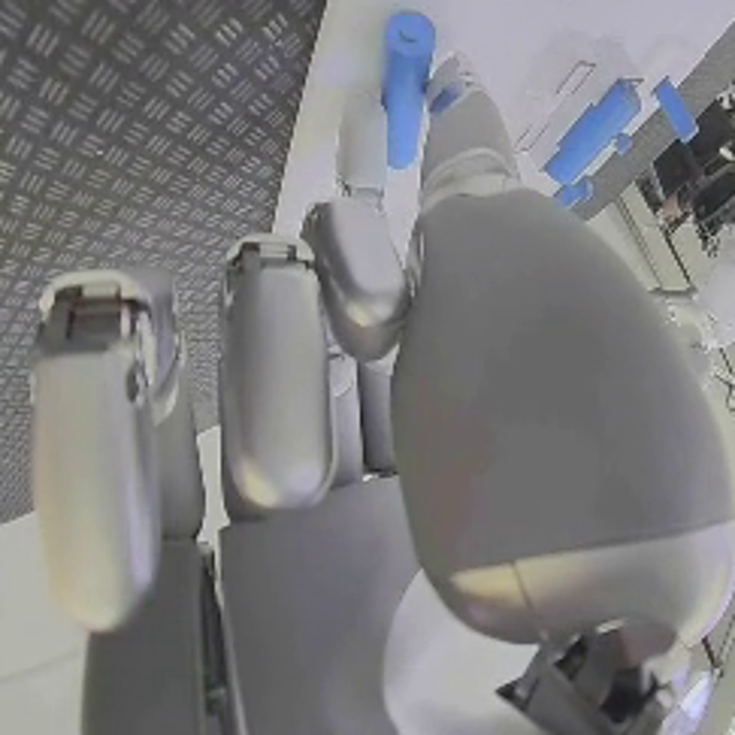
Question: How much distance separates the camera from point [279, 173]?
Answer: Somewhere near 14.1 cm.

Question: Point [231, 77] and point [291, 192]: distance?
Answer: Looks like 5.7 cm.

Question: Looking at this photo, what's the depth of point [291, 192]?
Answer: It's about 15.1 cm away.

